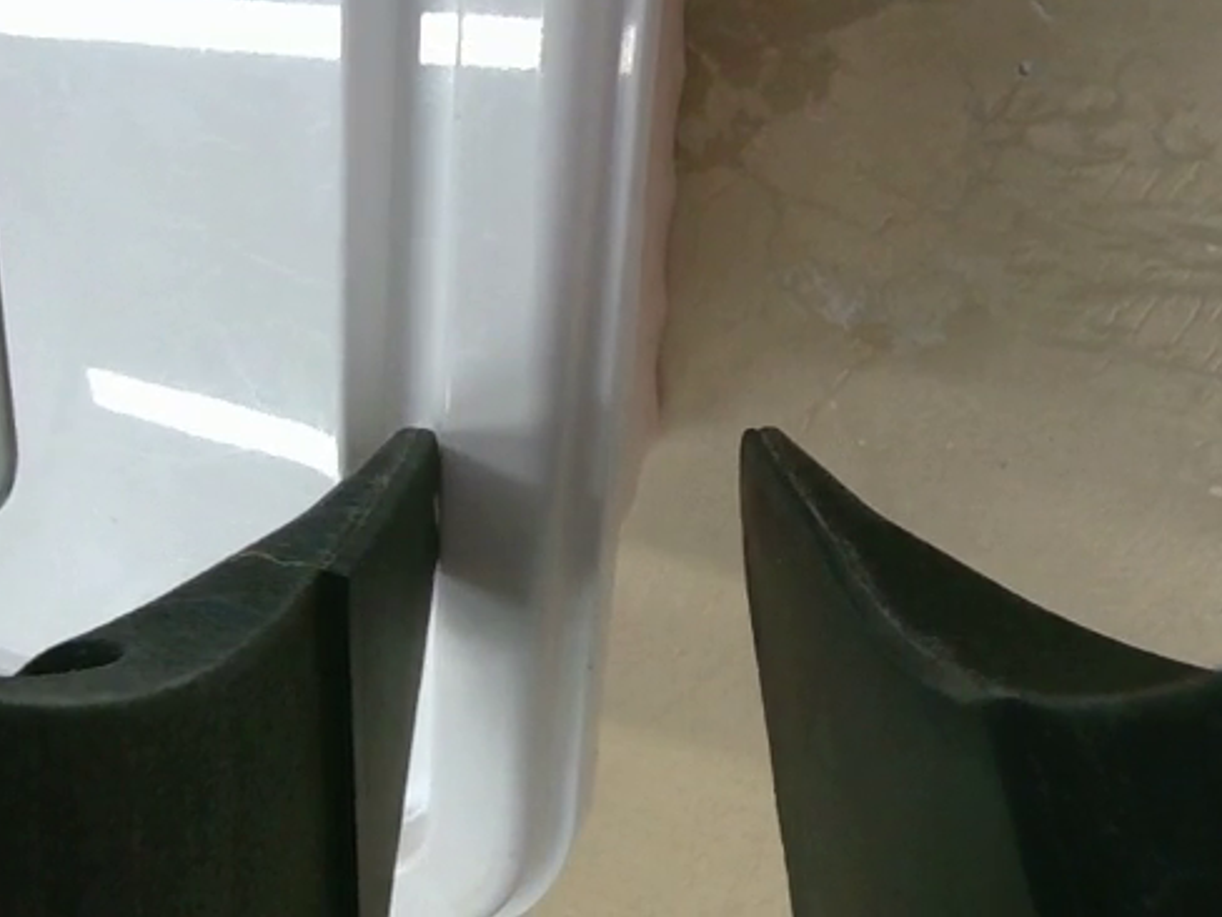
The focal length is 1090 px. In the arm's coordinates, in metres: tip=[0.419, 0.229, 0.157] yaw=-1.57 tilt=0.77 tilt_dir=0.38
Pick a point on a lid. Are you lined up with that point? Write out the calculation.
Lid: pixel (91, 41)
Spot straight below the gripper: (589, 447)
Offset right in the image ≈ -0.072 m
Offset up in the image ≈ 0.055 m
Image right, in the arm's axes = (cos(yaw), sin(yaw)) = (cos(-1.57), sin(-1.57)) = (0.001, -1.000)
Image up, in the arm's axes = (-sin(yaw), cos(yaw)) = (1.000, 0.001)
Move = offset right * image right + offset up * image up = -0.072 * (0.001, -1.000) + 0.055 * (1.000, 0.001) = (0.055, 0.072) m
New position = tip + move = (0.419, 0.229) + (0.055, 0.072) = (0.474, 0.301) m
Distance to move = sqrt(0.055^2 + 0.072^2) = 0.091 m
Lined up (within 0.02 m)? 0.091 >= 0.02, so no
